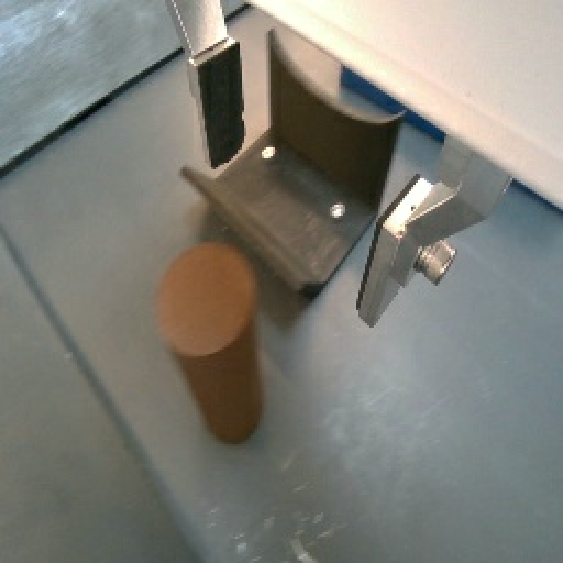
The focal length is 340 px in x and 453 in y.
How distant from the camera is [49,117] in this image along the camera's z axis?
0.325 metres

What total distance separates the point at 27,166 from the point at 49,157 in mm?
20

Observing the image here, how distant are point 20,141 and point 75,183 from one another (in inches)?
2.56

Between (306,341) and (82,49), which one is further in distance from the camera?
(82,49)

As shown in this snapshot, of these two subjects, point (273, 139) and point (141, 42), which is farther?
point (141, 42)

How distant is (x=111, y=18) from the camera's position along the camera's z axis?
34.9 centimetres

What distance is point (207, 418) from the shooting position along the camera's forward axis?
0.187 m

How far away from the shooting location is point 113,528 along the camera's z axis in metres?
0.167

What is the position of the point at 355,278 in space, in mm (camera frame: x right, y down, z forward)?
(61, -2, 260)

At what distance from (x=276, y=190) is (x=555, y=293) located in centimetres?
22.0

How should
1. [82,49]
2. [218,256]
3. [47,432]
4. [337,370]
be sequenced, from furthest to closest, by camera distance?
[82,49]
[337,370]
[47,432]
[218,256]

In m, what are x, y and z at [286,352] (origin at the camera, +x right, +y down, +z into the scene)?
(0.008, 0.037, 0.236)

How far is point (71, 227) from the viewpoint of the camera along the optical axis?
0.285 metres

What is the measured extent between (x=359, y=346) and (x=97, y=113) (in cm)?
31.0

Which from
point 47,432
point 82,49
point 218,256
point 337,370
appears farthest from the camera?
point 82,49

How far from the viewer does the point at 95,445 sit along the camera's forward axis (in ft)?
0.628

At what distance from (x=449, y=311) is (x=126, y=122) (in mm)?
320

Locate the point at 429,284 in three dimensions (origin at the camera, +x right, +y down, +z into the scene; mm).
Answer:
(116, 2, 256)

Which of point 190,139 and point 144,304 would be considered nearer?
point 144,304

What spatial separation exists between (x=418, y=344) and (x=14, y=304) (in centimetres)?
27.8

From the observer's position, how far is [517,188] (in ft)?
0.969

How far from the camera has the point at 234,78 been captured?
0.458 feet

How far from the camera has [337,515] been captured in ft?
0.638
